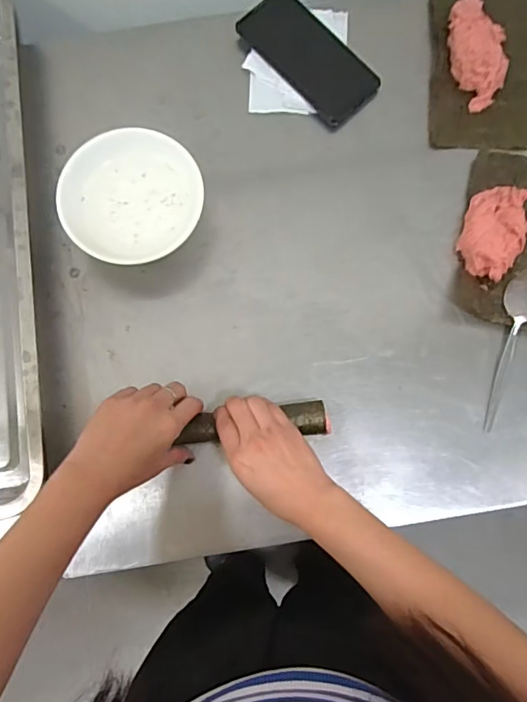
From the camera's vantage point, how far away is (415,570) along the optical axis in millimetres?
356

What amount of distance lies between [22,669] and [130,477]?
3.385 ft

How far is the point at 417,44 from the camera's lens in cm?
61.7

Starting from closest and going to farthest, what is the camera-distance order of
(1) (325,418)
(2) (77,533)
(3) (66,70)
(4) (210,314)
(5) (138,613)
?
(2) (77,533) < (1) (325,418) < (4) (210,314) < (3) (66,70) < (5) (138,613)

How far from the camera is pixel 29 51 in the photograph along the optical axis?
25.64 inches

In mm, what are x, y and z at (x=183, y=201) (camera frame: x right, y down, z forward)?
(-83, -153, 534)

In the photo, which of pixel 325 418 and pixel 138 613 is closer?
pixel 325 418

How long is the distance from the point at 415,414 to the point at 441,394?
0.114ft

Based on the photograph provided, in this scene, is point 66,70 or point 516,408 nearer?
point 516,408

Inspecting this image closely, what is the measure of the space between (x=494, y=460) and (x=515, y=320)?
146 millimetres

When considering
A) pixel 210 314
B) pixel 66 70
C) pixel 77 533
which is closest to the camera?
pixel 77 533

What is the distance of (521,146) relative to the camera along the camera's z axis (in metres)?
0.57

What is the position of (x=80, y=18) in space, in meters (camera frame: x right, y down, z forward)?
(-0.212, -0.380, 0.616)

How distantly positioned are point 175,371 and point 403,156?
34.7 cm

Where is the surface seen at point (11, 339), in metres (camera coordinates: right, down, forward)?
(-0.264, -0.010, 0.519)

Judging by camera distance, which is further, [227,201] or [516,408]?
[227,201]

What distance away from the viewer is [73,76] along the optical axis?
61.1 centimetres

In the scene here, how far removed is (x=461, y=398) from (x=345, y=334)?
136mm

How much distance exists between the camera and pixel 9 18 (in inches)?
22.09

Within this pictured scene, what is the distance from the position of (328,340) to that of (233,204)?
0.19 metres

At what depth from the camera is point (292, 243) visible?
1.823ft

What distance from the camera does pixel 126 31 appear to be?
2.035 ft

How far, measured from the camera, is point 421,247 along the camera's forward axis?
1.790 feet
